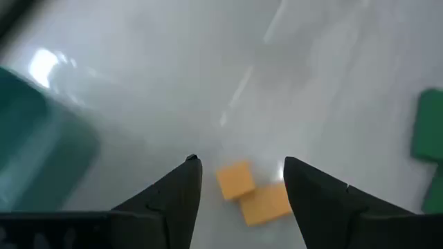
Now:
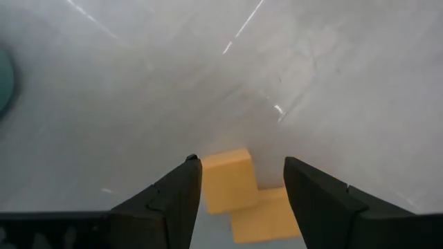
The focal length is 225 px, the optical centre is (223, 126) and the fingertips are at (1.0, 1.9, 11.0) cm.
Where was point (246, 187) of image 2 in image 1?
[245, 177]
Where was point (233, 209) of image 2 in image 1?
[240, 193]
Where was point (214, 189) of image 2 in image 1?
[226, 181]
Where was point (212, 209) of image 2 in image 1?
[226, 196]
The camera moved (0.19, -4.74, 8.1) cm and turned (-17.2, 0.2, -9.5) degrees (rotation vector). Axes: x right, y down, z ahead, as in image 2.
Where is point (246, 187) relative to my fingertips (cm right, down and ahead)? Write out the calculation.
In image 1: (245, 177)
Lens distortion: small
Corrected for the turn = (245, 177) rotated by (17.2, -0.2, 9.5) degrees = (241, 112)
Disparity in y = 112 - 187 = -75 px
Pixels from centre = 112 - 126 = -14 px
Depth = (focal length * move down - pixels from centre * move ahead) / disparity = (225 * (-4.74) - (-14) * 8.1) / (-75) = (-1066.5 - (-113.4)) / (-75) = -953.1 / (-75) = 12.7 cm
Right of the camera = (x - centre x) * depth / focal length = (246 - 223) * 12.7 / 225 = 1.3 cm
Down from the camera = (y - centre y) * depth / focal length = (187 - 126) * 12.7 / 225 = 3.4 cm
From the fingertips = (right, down, depth) - fingertips = (1.3, 3.4, 12.7) - (1.0, 1.9, 11.0) = (0.3, 1.5, 1.7) cm
Would closing now pinch that exact spot? no
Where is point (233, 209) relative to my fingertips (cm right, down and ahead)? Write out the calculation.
In image 1: (240, 193)
Lens distortion: small
Corrected for the turn = (240, 193) rotated by (17.2, -0.2, 9.5) degrees = (233, 126)
Disparity in y = 126 - 209 = -83 px
Pixels from centre = 126 - 126 = 0 px
Depth = (focal length * move down - pixels from centre * move ahead) / disparity = (225 * (-4.74) - 0 * 8.1) / (-83) = (-1066.5 - 0) / (-83) = -1066.5 / (-83) = 12.8 cm
Right of the camera = (x - centre x) * depth / focal length = (233 - 223) * 12.8 / 225 = 0.6 cm
Down from the camera = (y - centre y) * depth / focal length = (209 - 126) * 12.8 / 225 = 4.7 cm
From the fingertips = (right, down, depth) - fingertips = (0.6, 4.7, 12.8) - (1.0, 1.9, 11.0) = (-0.4, 2.8, 1.8) cm
Would closing now pinch that exact spot? no
